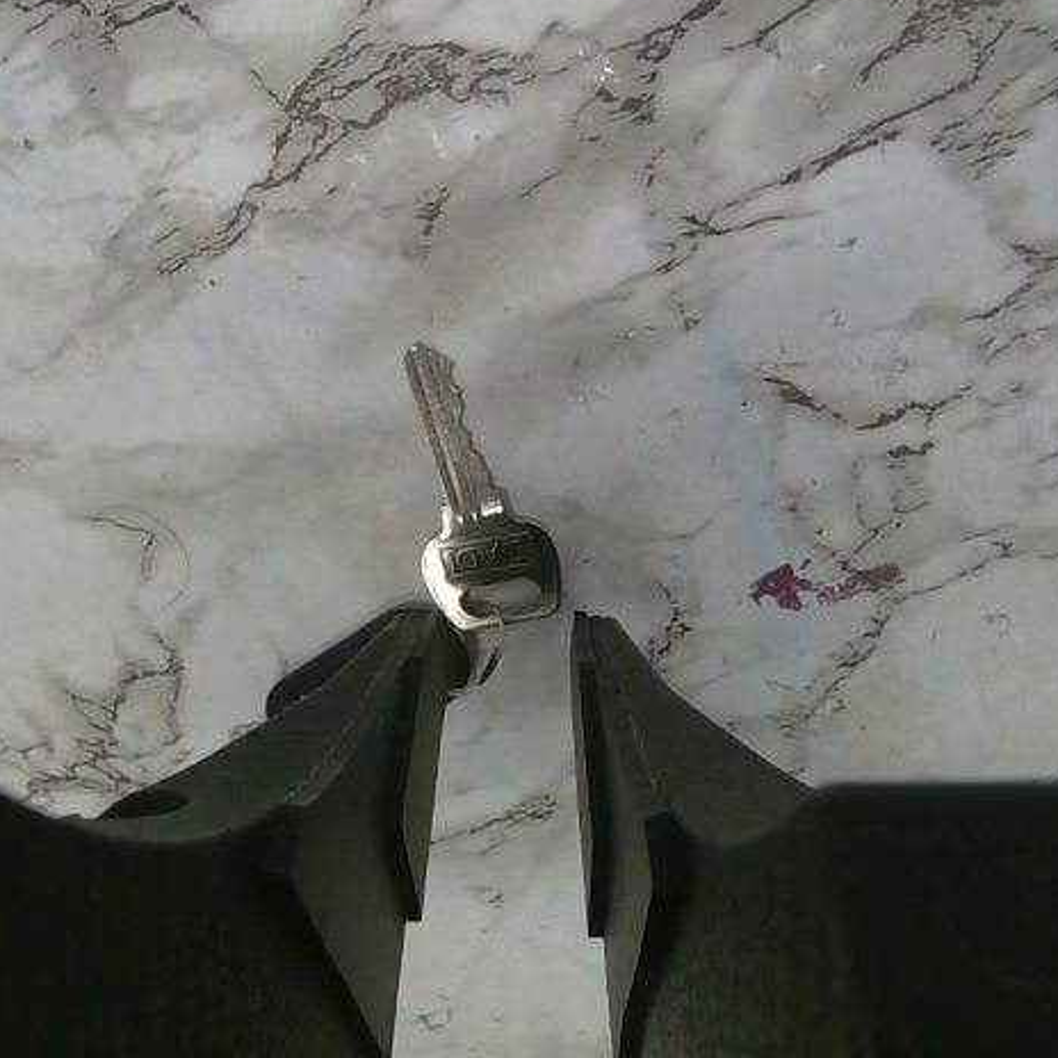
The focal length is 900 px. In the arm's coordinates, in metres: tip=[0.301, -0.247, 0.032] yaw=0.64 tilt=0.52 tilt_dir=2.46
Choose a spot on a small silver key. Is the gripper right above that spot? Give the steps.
Small silver key: pixel (491, 566)
Where the gripper would land: (519, 602)
Gap right in the picture ~ -0.005 m
Gap up in the picture ~ 0.008 m
Picture right, in the arm's axes = (cos(yaw), sin(yaw)) = (cos(0.64), sin(0.64)) = (0.802, 0.597)
Picture up, in the arm's axes = (-sin(yaw), cos(yaw)) = (-0.597, 0.802)
Move = gap right * picture right + gap up * picture up = -0.005 * (0.802, 0.597) + 0.008 * (-0.597, 0.802) = (-0.009, 0.003) m
New position = tip + move = (0.301, -0.247) + (-0.009, 0.003) = (0.292, -0.244) m
Distance to move = sqrt((-0.009)**2 + 0.003**2) = 0.009 m
Lined up (within 0.02 m)? 0.009 < 0.02, so yes
